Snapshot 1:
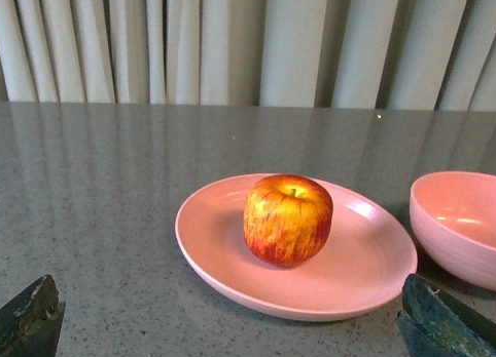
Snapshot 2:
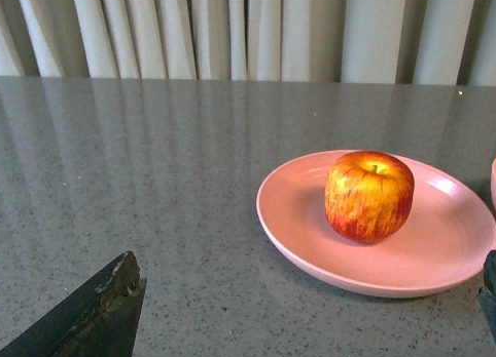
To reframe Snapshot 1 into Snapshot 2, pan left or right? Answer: Left
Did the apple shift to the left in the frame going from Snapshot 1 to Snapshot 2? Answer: No
